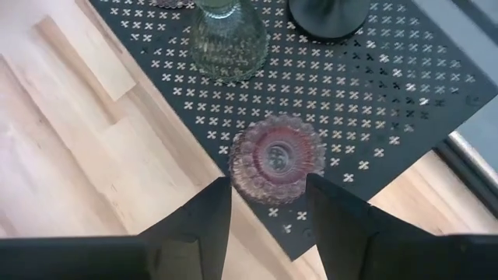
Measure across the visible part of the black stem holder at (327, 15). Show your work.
True span ≈ 5.9 cm
Edge pixels: (292, 21), (364, 21)
Span in the image = 364 - 292 = 72 px
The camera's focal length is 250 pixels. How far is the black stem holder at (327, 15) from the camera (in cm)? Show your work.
Distance from the camera = focal length · true span / span in the image = 250 · 5.9 / 72 = 20.5 cm
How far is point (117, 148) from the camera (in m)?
0.35
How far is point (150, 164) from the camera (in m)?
0.35
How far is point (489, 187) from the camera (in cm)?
32.0
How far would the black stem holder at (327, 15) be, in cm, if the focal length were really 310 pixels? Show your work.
Distance from the camera = focal length · true span / span in the image = 310 · 5.9 / 72 = 25.4 cm
